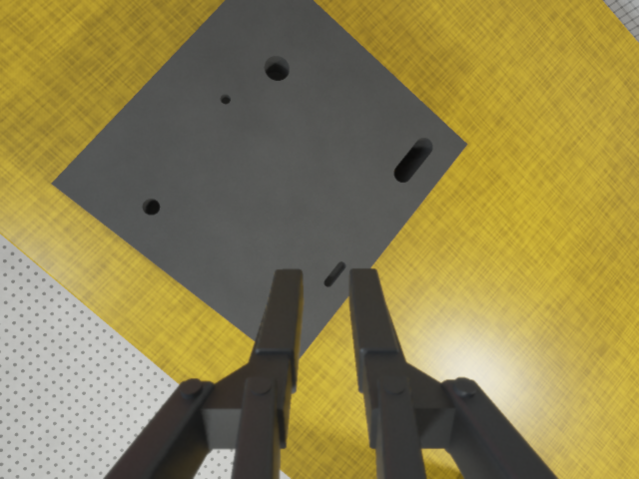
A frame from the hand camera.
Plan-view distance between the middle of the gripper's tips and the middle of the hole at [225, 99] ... 13 cm
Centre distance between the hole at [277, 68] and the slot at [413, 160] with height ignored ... 12 cm
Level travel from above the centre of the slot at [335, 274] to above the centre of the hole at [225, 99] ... 14 cm
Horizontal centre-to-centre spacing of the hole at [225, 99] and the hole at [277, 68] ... 4 cm
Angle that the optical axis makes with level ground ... 80 deg
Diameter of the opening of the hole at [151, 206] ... 1 cm
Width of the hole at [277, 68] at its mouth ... 2 cm
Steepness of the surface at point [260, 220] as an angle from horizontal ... 0 deg
